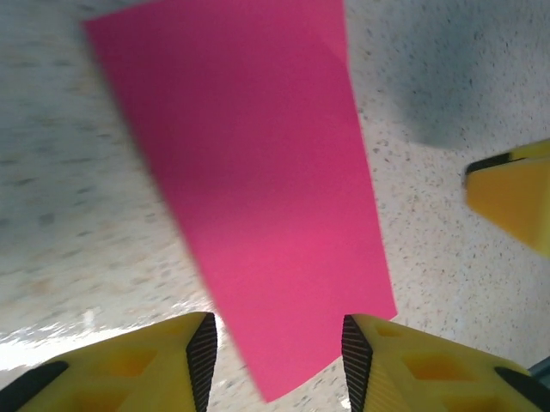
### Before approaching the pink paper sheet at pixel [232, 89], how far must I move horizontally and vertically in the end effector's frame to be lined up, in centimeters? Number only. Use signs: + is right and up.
(-2.1, 5.2)

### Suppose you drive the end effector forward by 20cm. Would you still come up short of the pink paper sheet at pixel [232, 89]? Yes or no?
No

